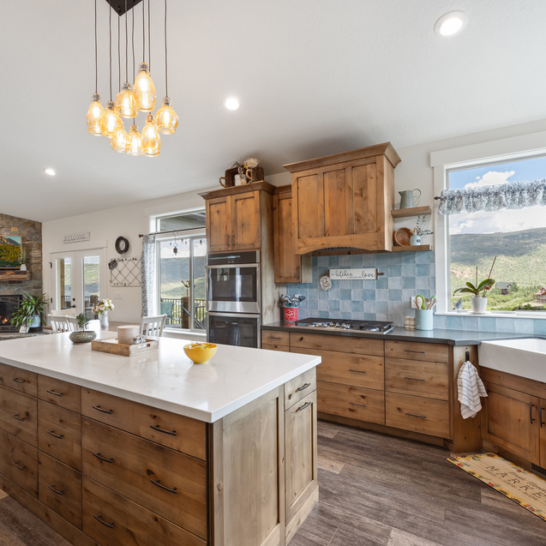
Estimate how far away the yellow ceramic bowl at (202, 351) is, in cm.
179.4
